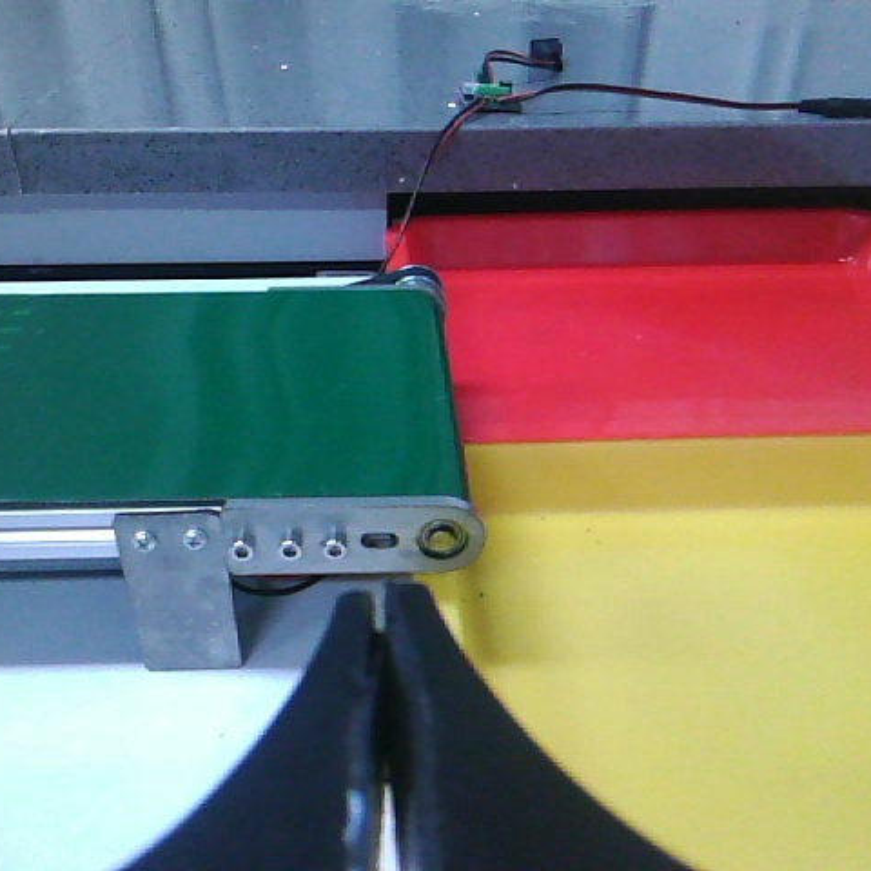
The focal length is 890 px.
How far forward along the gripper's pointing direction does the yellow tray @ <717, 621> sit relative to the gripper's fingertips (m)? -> 0.180 m
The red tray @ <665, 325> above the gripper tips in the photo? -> yes
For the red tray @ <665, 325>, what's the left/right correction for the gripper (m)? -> 0.160 m to the right
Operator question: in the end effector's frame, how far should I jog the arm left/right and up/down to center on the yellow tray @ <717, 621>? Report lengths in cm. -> 11.9 cm to the right, 11.2 cm down
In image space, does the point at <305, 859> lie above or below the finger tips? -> below
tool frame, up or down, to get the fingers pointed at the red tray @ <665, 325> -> down
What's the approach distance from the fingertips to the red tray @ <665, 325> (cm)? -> 40.2 cm
